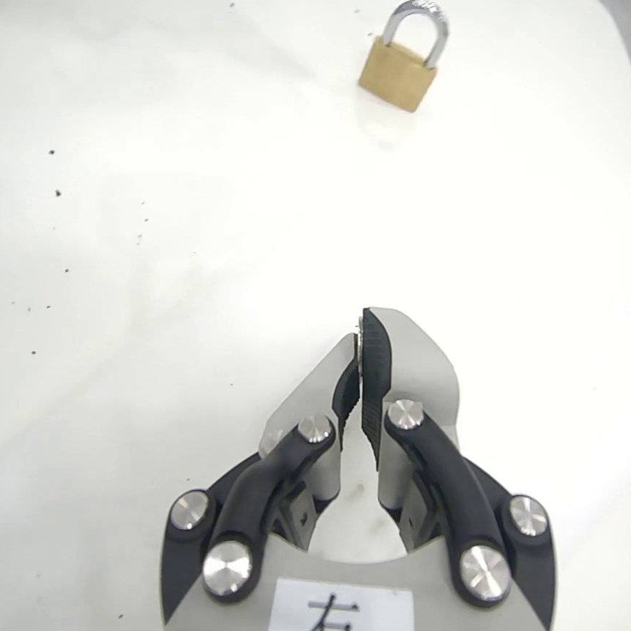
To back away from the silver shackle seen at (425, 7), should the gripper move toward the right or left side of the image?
left
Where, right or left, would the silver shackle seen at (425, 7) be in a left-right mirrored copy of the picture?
left
